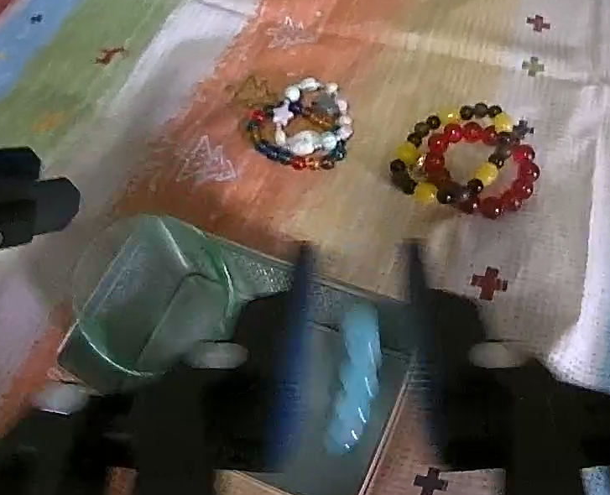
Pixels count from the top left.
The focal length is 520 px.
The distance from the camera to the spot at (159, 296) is twenty-eight centimetres.
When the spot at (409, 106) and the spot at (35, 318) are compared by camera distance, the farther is the spot at (409, 106).
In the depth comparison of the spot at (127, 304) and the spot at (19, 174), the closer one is the spot at (19, 174).
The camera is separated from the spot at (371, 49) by thirty-seven centimetres.
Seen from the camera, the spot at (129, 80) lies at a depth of thirty-eight centimetres.
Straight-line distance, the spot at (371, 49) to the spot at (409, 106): six centimetres.
